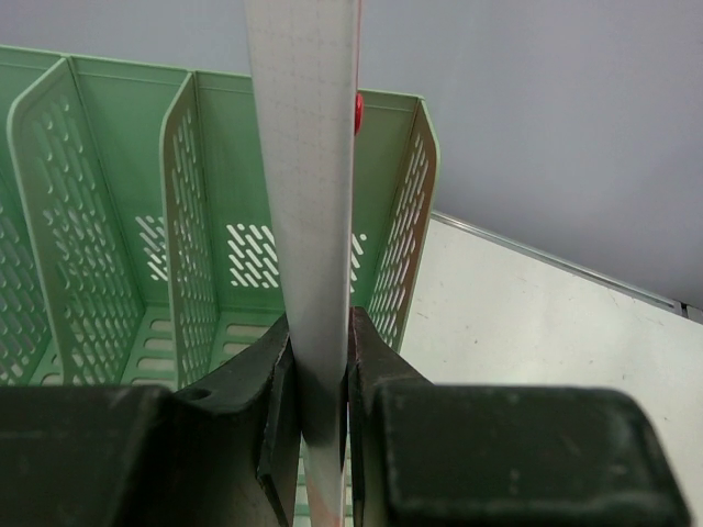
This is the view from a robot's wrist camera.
Compute the depth of the point at (321, 293) in camera coordinates. In cm, please. Tell me briefly. 8.3 centimeters, roughly.
Report the depth value at the point at (457, 224). In cm, please. Tell me briefly. Looks like 68.1 centimeters.
So how far away from us is the point at (347, 153) in this picture, in cm? Tell me briefly. Estimated at 6.6 centimeters.
distance camera the point at (547, 366)
In cm, please. Tell me briefly. 49.5 centimeters or so.
Depth to the point at (103, 18), please. In cm, please. Answer in a sentence. Its depth is about 57.9 centimeters.
What's the distance from my viewpoint to the point at (325, 340), in cm? Tell me briefly. About 9.1 centimeters.
